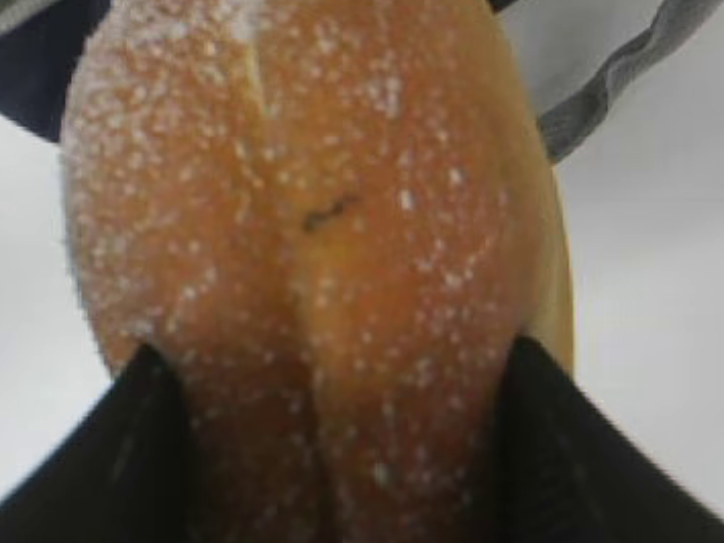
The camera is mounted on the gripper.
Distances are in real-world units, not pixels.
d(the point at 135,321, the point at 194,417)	0.5 inches.
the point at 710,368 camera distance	13.2 inches.
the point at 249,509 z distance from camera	4.3 inches.
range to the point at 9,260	12.6 inches.
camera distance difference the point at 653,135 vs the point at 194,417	8.4 inches.
